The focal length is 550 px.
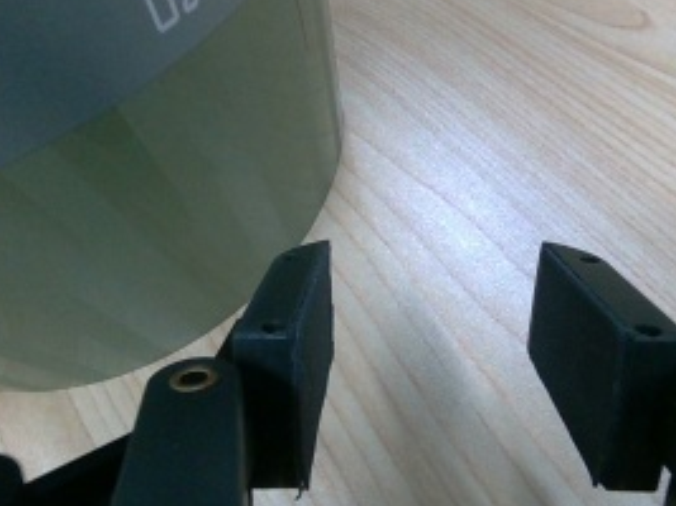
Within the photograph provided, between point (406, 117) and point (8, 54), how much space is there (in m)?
0.13

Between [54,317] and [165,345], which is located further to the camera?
[165,345]

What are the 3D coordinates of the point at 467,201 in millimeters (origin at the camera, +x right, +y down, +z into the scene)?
(38, -15, 159)

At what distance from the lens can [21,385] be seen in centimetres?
14.6

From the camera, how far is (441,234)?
0.508 ft

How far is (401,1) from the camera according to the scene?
0.680 feet

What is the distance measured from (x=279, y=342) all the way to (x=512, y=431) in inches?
3.10

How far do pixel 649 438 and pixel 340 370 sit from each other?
0.08m

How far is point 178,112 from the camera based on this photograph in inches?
3.86

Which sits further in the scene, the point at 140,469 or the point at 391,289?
the point at 391,289

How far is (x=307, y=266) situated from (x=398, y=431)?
0.196ft

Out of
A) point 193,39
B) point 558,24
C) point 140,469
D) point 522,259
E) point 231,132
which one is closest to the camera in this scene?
point 140,469

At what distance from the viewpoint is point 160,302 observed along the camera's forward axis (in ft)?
0.43

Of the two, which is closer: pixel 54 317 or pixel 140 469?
pixel 140 469

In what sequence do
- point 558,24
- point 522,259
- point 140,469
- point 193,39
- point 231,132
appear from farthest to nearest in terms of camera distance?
point 558,24 → point 522,259 → point 231,132 → point 193,39 → point 140,469

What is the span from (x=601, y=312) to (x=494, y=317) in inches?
2.64

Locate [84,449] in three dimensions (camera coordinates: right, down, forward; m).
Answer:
(-0.064, 0.050, 0.144)

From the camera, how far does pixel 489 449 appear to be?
0.12 m

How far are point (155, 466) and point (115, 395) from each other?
105 mm

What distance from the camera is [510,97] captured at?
17.4 cm

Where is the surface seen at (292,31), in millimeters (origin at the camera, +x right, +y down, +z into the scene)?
(-9, -46, 116)

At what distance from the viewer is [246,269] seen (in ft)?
0.48

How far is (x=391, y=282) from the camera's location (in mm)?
150
